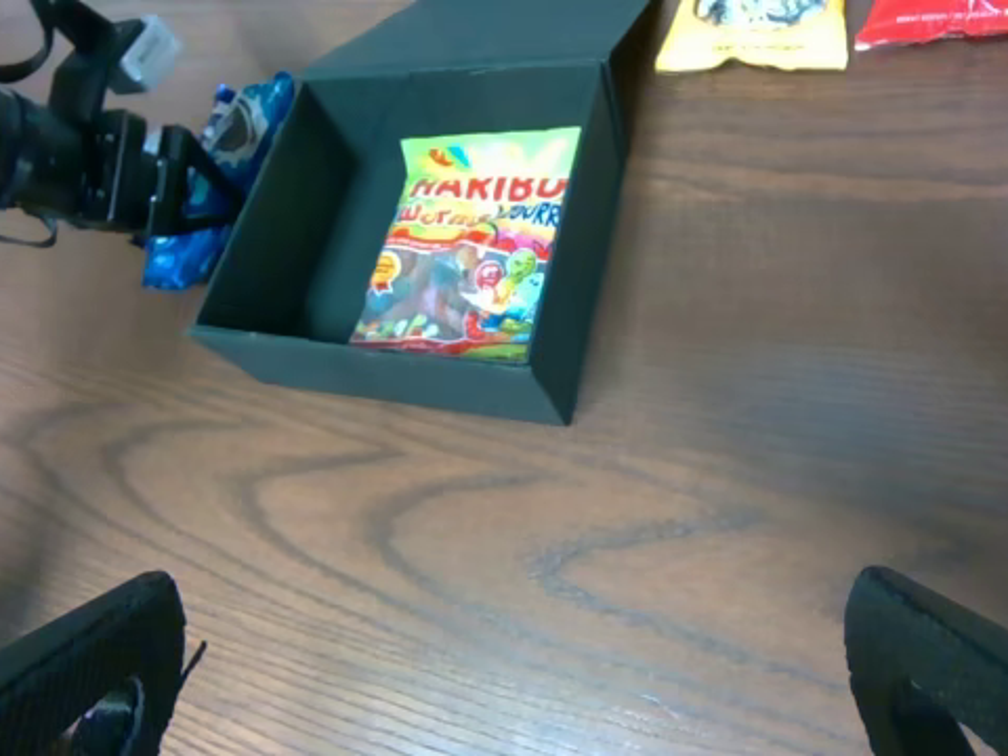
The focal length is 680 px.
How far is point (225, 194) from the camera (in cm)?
44.9
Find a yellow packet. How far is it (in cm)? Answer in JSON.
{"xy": [784, 34], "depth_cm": 40.9}
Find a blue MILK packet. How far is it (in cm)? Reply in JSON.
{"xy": [246, 118], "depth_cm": 49.3}
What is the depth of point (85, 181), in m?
0.390
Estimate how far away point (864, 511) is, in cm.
30.9
